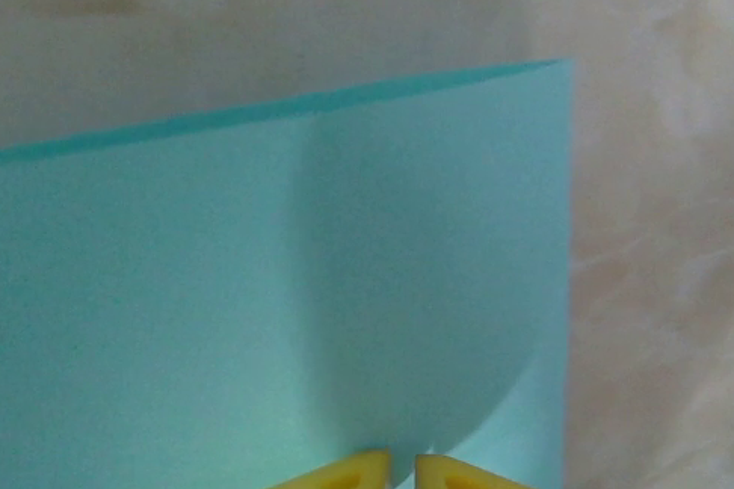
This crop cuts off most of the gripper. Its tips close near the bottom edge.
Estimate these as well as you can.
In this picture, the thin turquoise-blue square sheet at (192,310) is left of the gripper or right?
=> Pretty sure it's left.
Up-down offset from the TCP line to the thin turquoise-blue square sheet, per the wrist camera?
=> Estimate: 32 millimetres up.
